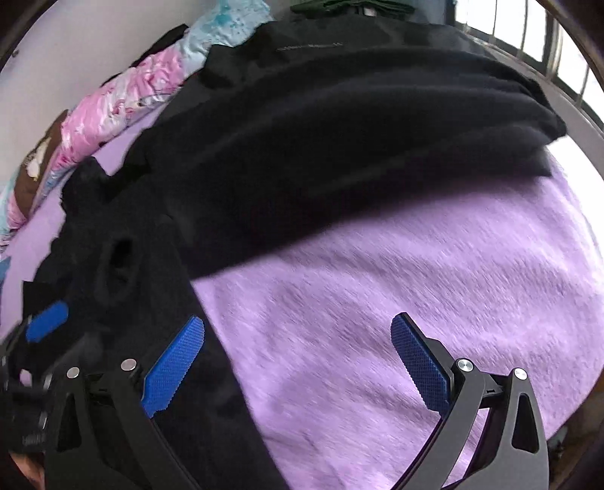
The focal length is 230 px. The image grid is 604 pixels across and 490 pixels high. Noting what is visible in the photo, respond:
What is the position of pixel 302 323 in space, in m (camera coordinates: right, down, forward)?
(0.004, 0.050, 0.159)

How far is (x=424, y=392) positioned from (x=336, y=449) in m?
0.09

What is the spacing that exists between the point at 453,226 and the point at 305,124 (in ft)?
0.46

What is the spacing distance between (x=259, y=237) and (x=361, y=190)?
9.1 cm

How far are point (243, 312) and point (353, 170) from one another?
0.446 ft

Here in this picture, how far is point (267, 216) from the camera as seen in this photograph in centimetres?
18.7

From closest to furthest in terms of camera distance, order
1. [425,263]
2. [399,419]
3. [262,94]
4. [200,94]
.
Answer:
[399,419], [425,263], [262,94], [200,94]

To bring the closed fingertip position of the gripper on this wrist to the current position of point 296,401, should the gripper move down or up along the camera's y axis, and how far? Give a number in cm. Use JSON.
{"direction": "down", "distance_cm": 6.5}

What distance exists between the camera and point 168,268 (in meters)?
0.16

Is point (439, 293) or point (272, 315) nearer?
point (439, 293)

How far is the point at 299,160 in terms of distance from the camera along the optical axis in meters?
0.17

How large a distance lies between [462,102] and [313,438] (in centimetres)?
27.4

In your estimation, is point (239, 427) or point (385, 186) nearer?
point (239, 427)

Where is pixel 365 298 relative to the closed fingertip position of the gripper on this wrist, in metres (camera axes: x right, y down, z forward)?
(0.046, -0.005, 0.022)

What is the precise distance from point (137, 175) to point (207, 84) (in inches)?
8.69

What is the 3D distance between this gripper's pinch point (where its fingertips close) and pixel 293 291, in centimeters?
4.2

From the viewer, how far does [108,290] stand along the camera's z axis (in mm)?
177

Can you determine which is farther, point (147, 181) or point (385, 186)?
point (147, 181)

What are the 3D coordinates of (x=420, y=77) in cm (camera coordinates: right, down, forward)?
(11.1, -15.6, 14.1)

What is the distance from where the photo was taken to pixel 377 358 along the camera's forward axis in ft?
0.44

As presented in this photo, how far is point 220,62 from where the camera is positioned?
11.60 inches

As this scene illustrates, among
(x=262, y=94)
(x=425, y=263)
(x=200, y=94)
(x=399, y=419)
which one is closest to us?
(x=399, y=419)

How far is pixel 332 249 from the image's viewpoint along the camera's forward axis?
0.567 feet

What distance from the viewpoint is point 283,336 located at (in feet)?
0.52

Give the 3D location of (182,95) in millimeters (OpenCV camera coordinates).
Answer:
(-193, -266, 293)

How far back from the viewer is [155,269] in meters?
0.17

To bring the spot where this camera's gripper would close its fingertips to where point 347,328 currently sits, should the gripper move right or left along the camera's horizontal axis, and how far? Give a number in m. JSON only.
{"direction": "right", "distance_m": 0.033}
